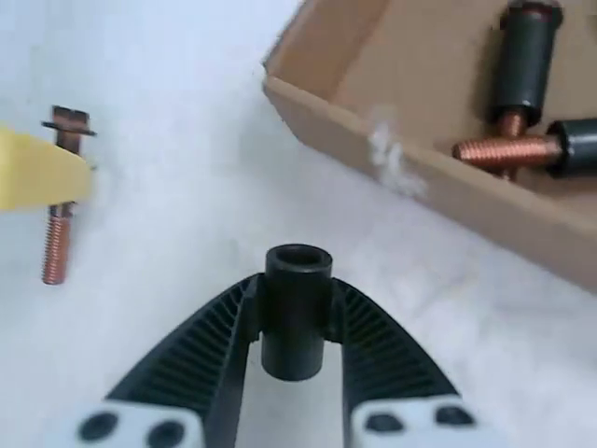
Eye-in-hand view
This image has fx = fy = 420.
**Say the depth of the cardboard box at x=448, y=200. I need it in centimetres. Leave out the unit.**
13.7

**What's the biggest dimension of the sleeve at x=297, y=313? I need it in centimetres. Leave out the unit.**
4.0

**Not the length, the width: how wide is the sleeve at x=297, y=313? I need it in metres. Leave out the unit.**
0.018

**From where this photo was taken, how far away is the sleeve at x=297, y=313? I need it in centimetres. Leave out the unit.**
11.6

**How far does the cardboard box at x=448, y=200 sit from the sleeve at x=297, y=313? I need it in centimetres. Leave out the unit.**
6.2

